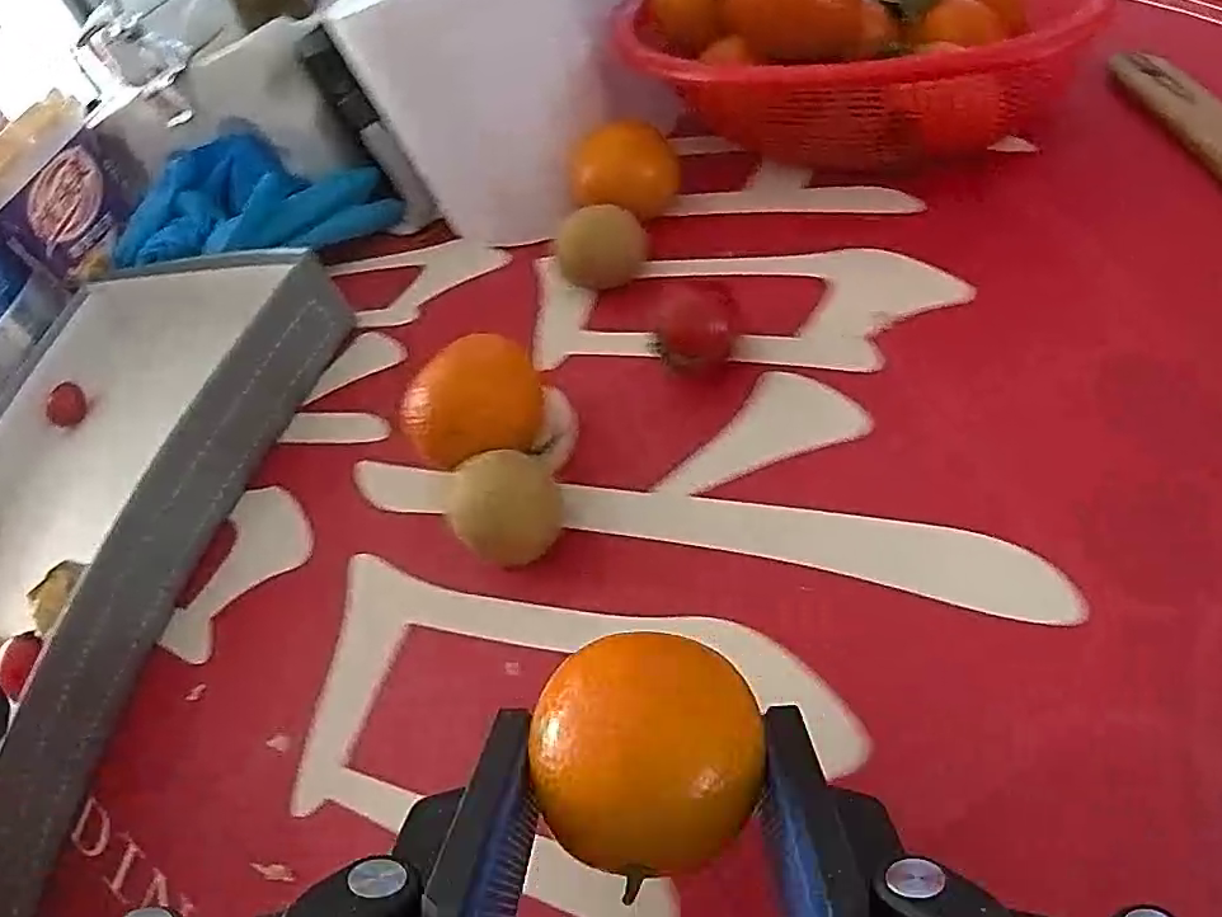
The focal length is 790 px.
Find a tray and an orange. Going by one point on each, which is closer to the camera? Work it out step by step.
Tray: pixel (158, 535), depth ≈ 20.0 cm
Orange: pixel (647, 751), depth ≈ 9.8 cm
Compare the depths: 9.8 < 20.0
Answer: orange
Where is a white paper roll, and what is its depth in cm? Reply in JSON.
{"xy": [488, 80], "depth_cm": 20.6}
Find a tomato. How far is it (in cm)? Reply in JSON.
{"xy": [695, 325], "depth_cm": 18.0}
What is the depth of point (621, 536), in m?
0.175
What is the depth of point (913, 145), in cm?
19.8
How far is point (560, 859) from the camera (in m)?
0.139
